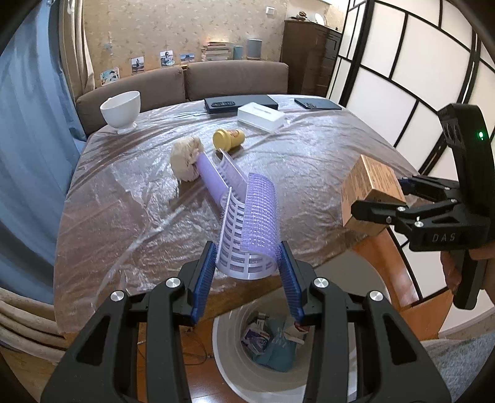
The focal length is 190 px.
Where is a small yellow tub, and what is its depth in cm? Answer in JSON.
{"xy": [229, 139], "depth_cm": 25.6}
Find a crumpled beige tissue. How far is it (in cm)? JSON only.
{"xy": [186, 158], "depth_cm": 20.2}
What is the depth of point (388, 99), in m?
0.78
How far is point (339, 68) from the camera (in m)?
1.21
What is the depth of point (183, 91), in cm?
136.0
